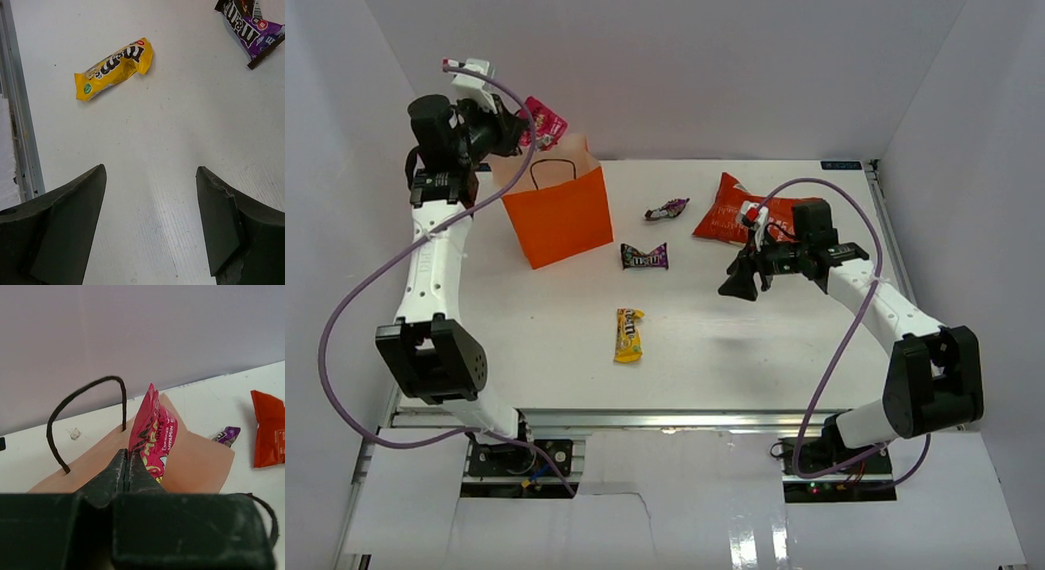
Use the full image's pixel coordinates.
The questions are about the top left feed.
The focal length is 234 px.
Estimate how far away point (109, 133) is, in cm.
33.8
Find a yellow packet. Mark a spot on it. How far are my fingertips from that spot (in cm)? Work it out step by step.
Where the fingertips would meet: at (150, 172), depth ≈ 14.9 cm
Yellow packet: at (113, 68), depth ≈ 32.1 cm
Forward = object depth - fingertip depth = 32.1 - 14.9 = 17.2 cm
Right of the fingertips ≈ -5.9 cm
Down from the fingertips ≈ -12.5 cm
Total distance = sqrt(forward^2 + right^2 + down^2) = sqrt(17.2^2 + (-5.9)^2 + (-12.5)^2) = 22.1 cm
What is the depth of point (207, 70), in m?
0.32
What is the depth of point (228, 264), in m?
0.08
